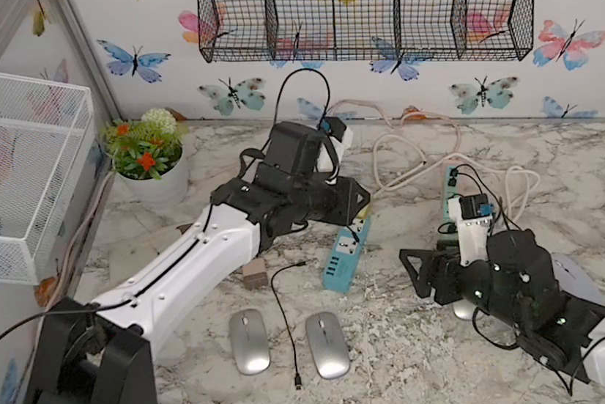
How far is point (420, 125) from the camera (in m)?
1.25
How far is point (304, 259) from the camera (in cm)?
101.5
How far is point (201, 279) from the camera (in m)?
0.53
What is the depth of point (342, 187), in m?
0.75
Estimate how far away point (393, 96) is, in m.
1.22
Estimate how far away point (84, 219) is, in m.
1.11
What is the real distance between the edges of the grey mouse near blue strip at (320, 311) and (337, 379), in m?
0.11
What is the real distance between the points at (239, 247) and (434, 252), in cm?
26.8
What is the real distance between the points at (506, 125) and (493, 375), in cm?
57.3
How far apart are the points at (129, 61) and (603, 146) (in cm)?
102.7
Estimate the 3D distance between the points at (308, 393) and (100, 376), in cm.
48.4
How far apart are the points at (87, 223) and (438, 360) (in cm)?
73.4
